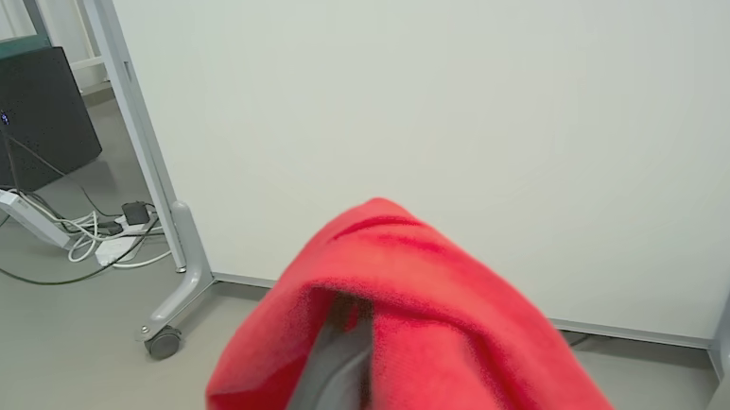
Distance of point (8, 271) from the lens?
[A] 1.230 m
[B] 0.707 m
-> A
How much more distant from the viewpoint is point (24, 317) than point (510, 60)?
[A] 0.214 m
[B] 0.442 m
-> B
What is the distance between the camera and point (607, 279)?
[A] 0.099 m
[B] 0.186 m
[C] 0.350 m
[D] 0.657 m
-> D
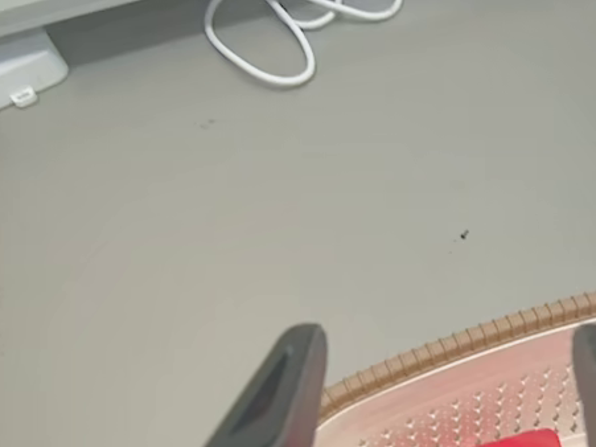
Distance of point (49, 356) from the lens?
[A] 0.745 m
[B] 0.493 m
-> B
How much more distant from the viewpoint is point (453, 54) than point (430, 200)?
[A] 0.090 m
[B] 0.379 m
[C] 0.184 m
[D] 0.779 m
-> A
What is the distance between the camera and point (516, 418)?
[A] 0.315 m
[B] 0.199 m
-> A
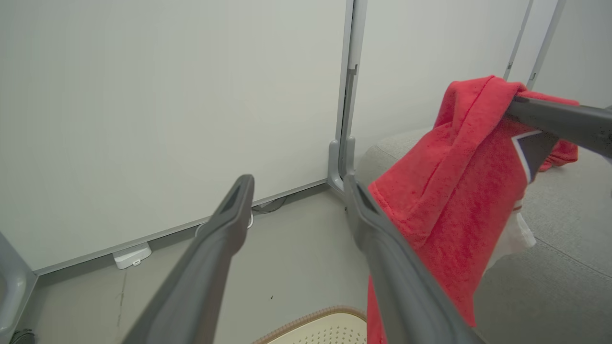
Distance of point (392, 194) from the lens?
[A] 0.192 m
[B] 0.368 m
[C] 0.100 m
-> A
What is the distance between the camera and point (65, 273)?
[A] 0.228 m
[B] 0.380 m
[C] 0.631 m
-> C
